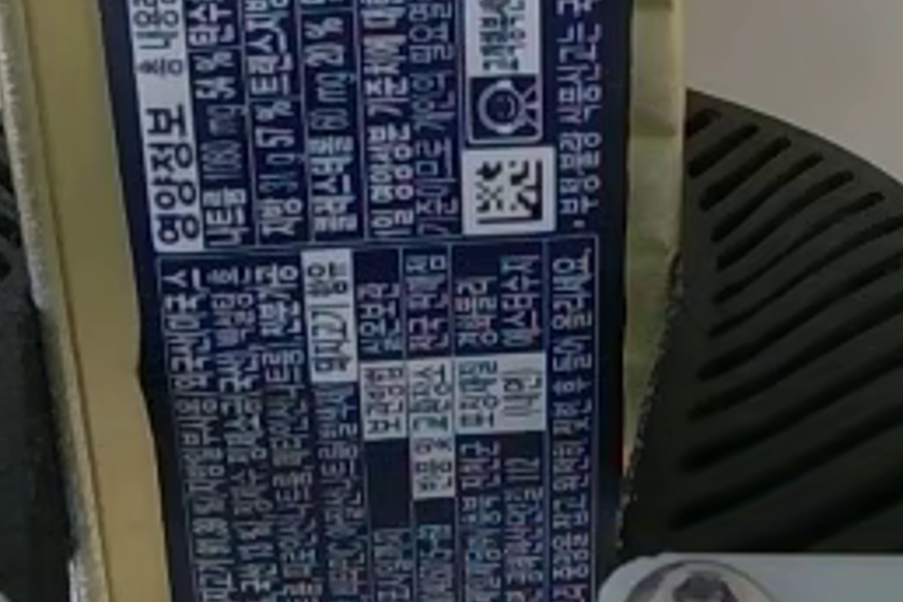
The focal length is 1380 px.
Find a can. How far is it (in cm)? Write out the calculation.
Location: (369, 201)
Endpoints: (22, 215), (679, 176)
Apparent span = √((679 - 22)² + (215 - 176)²) = 658 px
Physical span ≈ 4.6 cm
Depth = focal length · physical span / apparent span = 1380 · 4.6 / 658 = 9.6 cm
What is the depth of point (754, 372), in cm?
8.8
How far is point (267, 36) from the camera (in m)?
0.092
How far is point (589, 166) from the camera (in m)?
0.096
